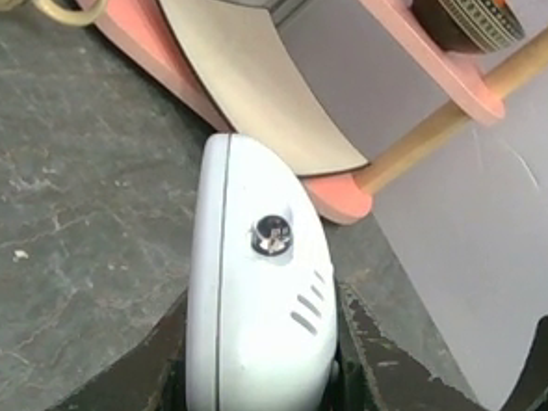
Question: Depth of the surface at (300, 38) minus depth of the surface at (88, 404)? Use inches.
Answer: 33.8 inches.

Question: What's the z-distance of the surface at (519, 132) from the camera? Use inches.
Answer: 31.2 inches.

Question: What's the camera depth reading for the surface at (294, 289)? Use inches.
Answer: 3.7 inches.

